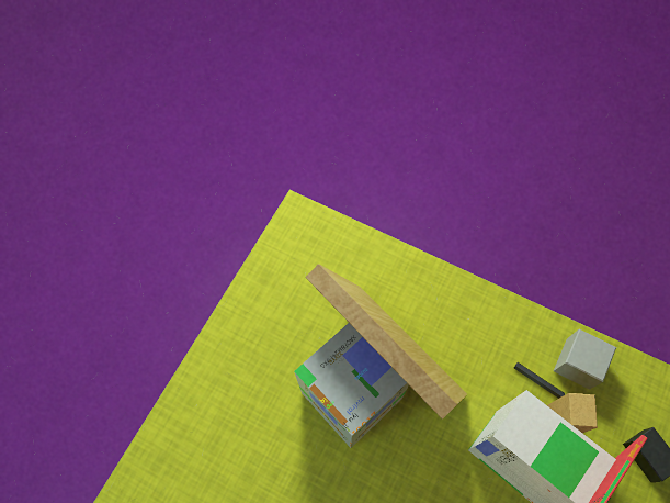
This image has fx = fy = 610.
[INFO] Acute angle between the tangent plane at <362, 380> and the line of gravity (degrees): 90
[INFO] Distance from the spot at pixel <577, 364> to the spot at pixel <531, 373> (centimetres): 4.8
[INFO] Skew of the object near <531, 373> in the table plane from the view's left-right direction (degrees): 36
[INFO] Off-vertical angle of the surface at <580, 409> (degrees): 90
